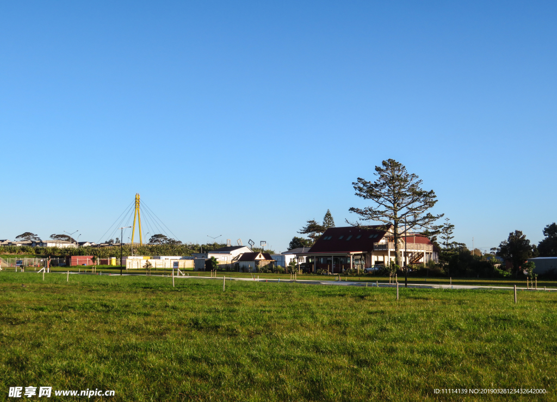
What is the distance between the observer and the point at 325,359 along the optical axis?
938cm

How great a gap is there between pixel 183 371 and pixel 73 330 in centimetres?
587

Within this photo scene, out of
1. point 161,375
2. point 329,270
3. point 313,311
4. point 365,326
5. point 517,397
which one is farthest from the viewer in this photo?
point 329,270

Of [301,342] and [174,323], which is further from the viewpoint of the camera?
[174,323]

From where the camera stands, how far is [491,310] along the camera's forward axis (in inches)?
658

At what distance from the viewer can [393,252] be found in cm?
7162

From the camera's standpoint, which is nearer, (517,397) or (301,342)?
(517,397)

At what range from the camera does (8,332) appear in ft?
41.2

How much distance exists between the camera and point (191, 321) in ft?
47.9

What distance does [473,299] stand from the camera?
21641mm

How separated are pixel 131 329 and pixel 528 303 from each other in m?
16.6

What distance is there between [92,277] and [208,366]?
3711 centimetres

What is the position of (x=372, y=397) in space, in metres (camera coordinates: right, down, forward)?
(1.50, 3.15, 7.21)

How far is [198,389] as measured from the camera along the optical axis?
7.77 meters

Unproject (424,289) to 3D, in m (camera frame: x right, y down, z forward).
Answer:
(9.76, 5.91, 30.22)

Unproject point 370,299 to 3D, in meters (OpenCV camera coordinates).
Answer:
(4.47, 4.80, 21.95)

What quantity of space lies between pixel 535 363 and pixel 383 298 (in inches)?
519

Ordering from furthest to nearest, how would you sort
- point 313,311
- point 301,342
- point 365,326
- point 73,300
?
point 73,300, point 313,311, point 365,326, point 301,342

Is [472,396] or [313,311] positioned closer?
[472,396]

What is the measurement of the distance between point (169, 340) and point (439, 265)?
2222 inches

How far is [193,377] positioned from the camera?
8.47 meters

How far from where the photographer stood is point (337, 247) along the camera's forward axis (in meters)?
73.6

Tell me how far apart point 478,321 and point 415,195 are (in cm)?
5151
